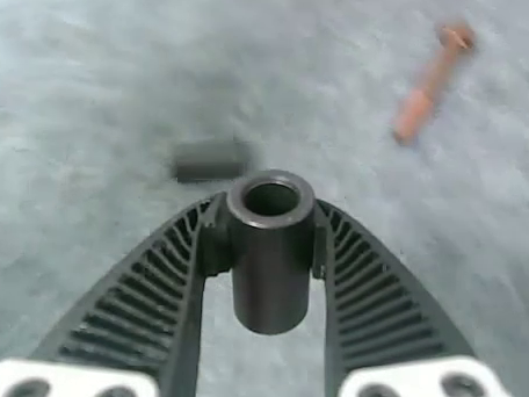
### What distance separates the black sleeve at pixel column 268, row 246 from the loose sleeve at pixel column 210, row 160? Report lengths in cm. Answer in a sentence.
Between the black sleeve at pixel column 268, row 246 and the loose sleeve at pixel column 210, row 160, the distance is 13.7 cm.

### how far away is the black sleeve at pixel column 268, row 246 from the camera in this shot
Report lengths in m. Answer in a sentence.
Relative to the camera, the black sleeve at pixel column 268, row 246 sits at a depth of 0.115 m.

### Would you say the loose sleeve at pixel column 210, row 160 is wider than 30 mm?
no

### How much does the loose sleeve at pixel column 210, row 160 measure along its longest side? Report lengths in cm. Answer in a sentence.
Lengthwise, the loose sleeve at pixel column 210, row 160 comes in at around 4.1 cm.

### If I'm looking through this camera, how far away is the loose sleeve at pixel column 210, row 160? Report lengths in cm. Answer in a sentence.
The loose sleeve at pixel column 210, row 160 appears at a camera distance of 24.7 cm.

